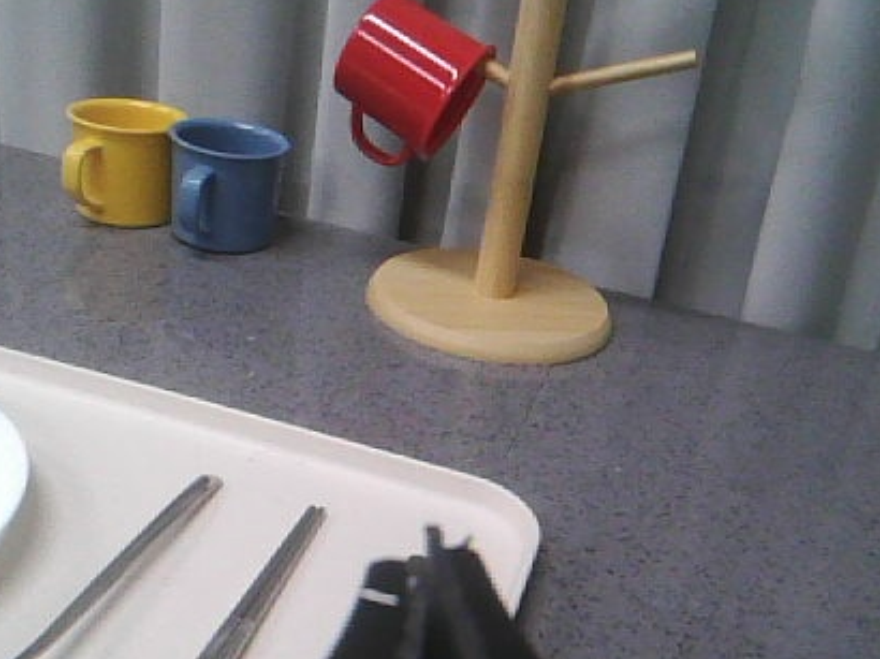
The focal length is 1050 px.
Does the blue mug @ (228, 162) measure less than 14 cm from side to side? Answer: yes
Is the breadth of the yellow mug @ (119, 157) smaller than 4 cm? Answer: no
